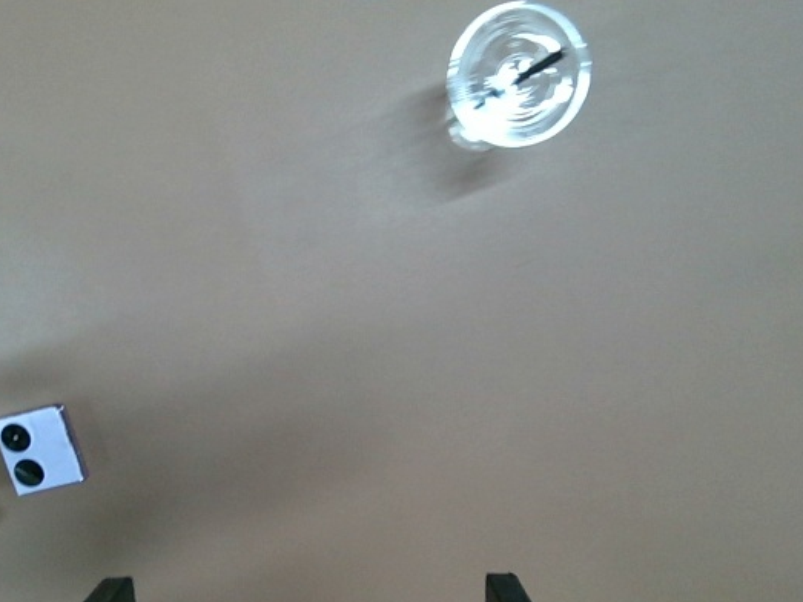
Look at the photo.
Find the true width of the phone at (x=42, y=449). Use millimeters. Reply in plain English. Width-wise, the phone at (x=42, y=449) comes in at 79 millimeters.
